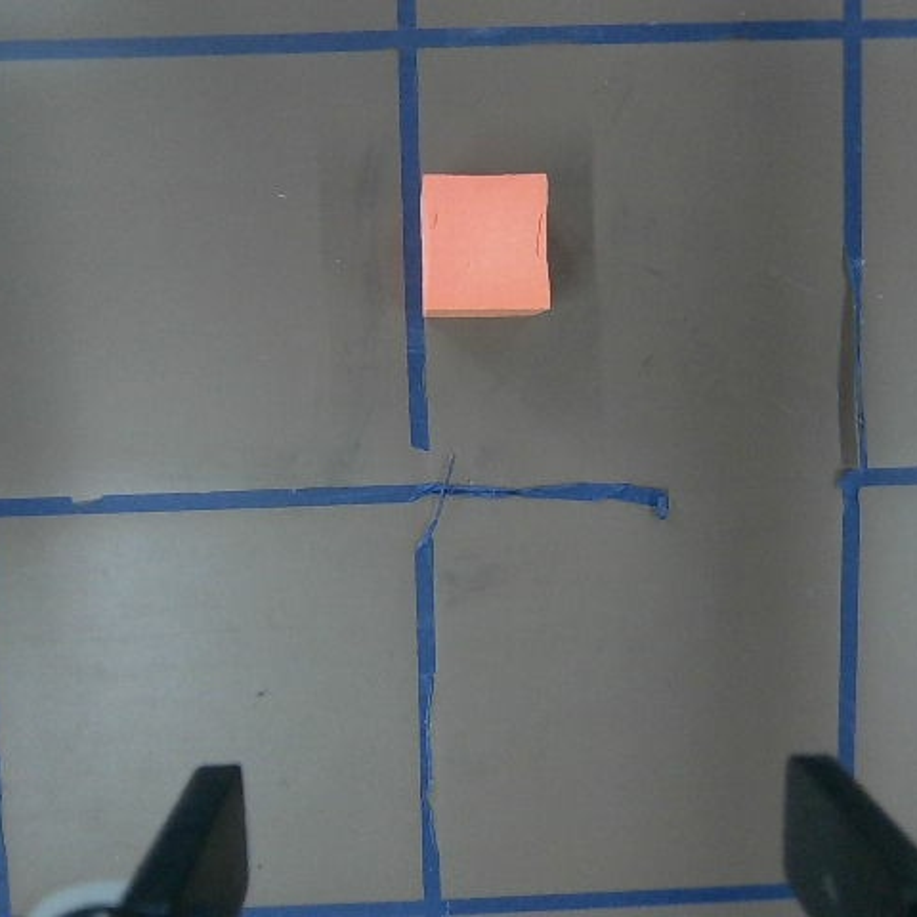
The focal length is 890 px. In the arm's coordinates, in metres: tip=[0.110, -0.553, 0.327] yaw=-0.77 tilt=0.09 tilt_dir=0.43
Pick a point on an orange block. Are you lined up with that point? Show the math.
Orange block: pixel (484, 220)
Where the gripper would land: (451, 555)
Gap right in the image ≈ 0.017 m
Gap up in the image ≈ 0.166 m
Image right, in the arm's axes = (cos(yaw), sin(yaw)) = (cos(-0.77), sin(-0.77)) = (0.718, -0.696)
Image up, in the arm's axes = (-sin(yaw), cos(yaw)) = (0.696, 0.718)
Move = gap right · image right + gap up · image up = 0.017 · (0.718, -0.696) + 0.166 · (0.696, 0.718) = (0.128, 0.107) m
New position = tip + move = (0.110, -0.553) + (0.128, 0.107) = (0.238, -0.446) m
Length of the move = √(0.128² + 0.107²) = 0.167 m
Lined up (within 0.02 m)? 0.167 ≥ 0.02, so no
